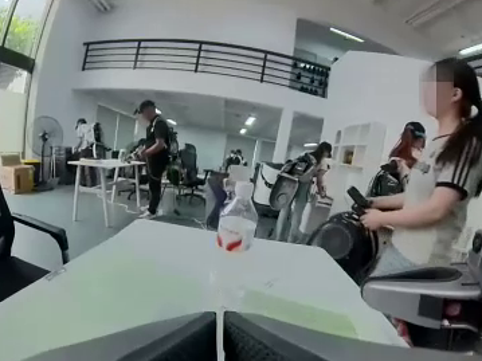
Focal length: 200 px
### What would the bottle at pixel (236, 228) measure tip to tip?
~0.126 metres

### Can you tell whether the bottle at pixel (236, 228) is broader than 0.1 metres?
no

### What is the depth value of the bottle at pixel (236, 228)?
~0.359 metres

